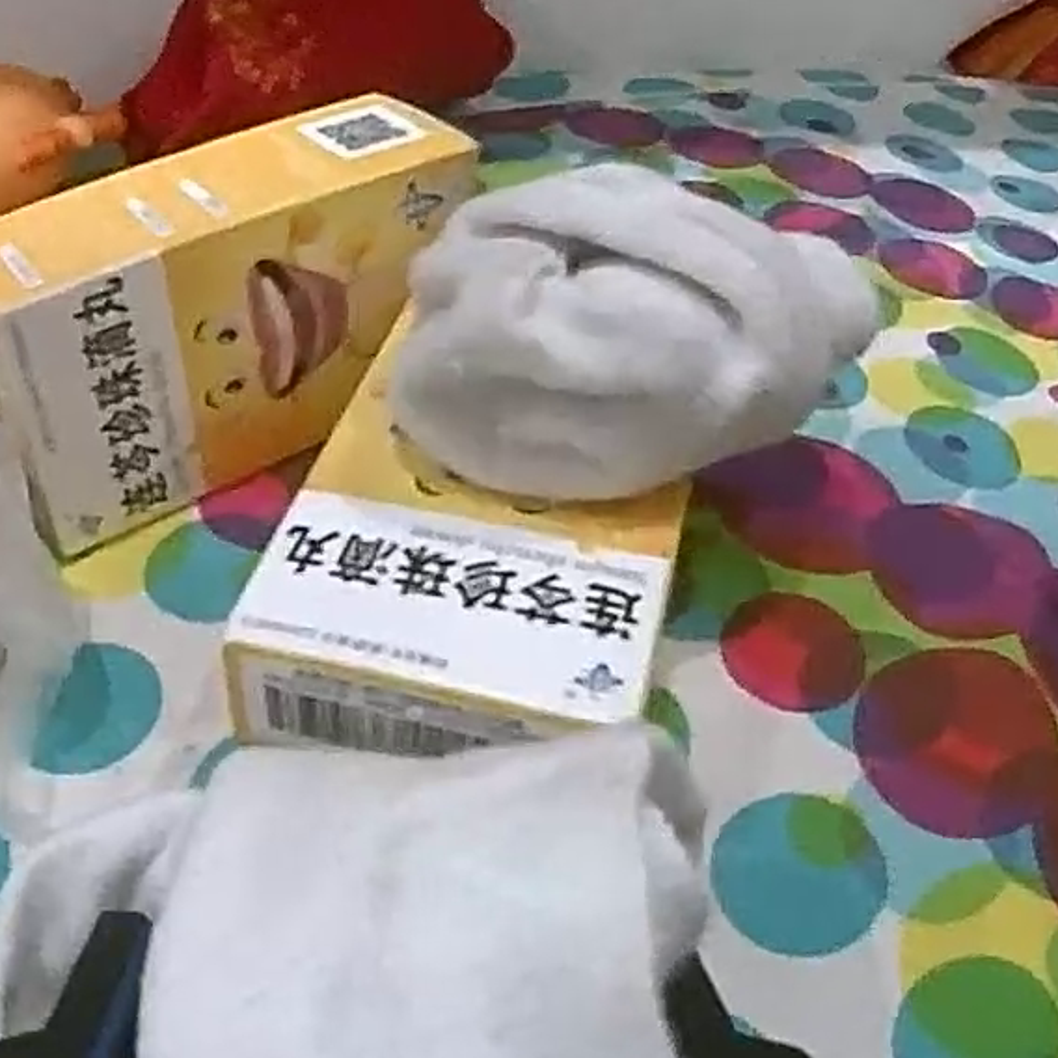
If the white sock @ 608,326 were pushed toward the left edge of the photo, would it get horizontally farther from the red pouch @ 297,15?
no
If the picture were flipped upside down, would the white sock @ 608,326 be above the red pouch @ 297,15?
yes
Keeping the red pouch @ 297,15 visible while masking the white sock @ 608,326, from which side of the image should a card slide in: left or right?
right
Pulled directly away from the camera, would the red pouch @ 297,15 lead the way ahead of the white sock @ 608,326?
yes
